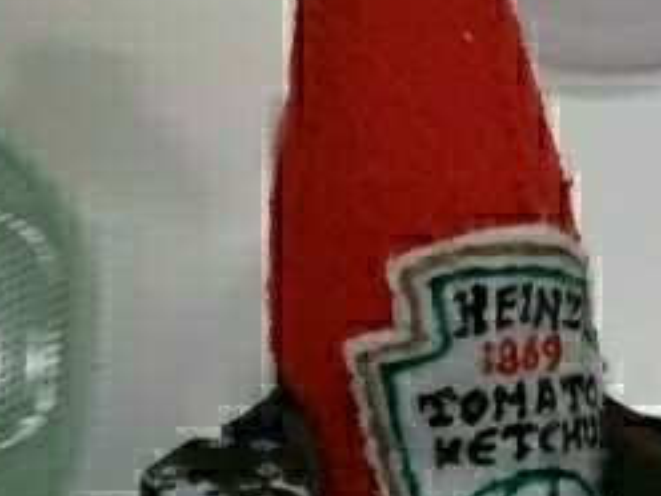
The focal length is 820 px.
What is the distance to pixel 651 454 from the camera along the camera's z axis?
0.141 metres

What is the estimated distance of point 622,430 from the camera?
15.4 cm

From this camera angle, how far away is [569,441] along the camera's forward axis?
5.91 inches

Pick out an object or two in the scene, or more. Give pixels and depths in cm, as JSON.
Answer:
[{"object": "ketchup", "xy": [427, 265], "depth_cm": 14.7}]

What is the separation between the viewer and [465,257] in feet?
0.481

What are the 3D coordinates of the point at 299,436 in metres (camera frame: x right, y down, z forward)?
(-0.005, 0.031, 0.134)

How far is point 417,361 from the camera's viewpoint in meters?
0.146

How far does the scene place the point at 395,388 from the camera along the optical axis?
0.146 m

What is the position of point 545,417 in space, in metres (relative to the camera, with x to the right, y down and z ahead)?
(0.038, 0.030, 0.149)

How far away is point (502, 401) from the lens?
14.7cm

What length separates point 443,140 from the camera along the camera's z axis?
14.9 cm

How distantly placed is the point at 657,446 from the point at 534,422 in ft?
0.065
